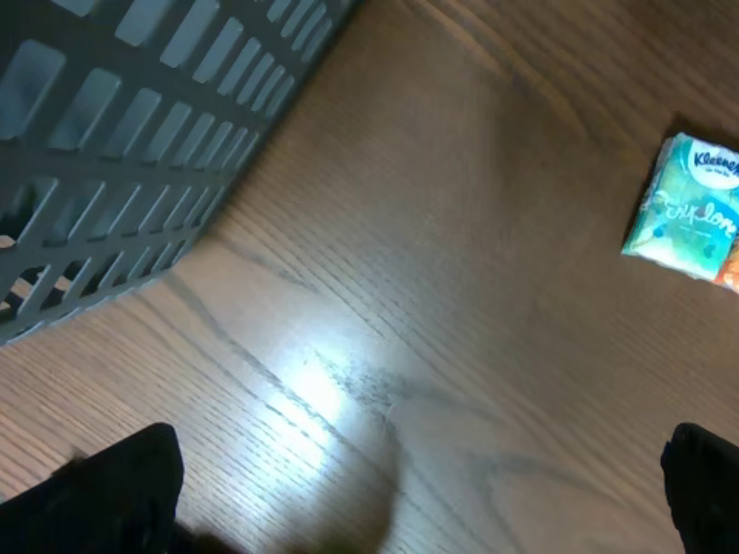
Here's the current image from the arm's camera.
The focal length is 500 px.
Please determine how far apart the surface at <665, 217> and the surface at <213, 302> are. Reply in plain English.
The segment joining the surface at <665, 217> and the surface at <213, 302> has a length of 29.1 cm.
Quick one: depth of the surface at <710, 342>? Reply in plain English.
Seen from the camera, the surface at <710, 342> lies at a depth of 30.0 cm.
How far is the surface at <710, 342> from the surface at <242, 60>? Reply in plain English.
The direct distance between the surface at <710, 342> and the surface at <242, 60> works out to 31.4 cm.
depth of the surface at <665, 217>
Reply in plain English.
The surface at <665, 217> is at a depth of 27.1 cm.
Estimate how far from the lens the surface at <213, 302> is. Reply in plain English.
From the viewpoint of this photo, the surface at <213, 302> is 35.2 cm away.
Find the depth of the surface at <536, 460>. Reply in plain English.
The surface at <536, 460> is at a depth of 32.6 cm.
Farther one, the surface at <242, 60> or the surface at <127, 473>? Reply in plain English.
Given the surface at <242, 60> and the surface at <127, 473>, the farther one from the lens is the surface at <242, 60>.
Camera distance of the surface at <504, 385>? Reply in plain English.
The surface at <504, 385> appears at a camera distance of 32.5 cm.
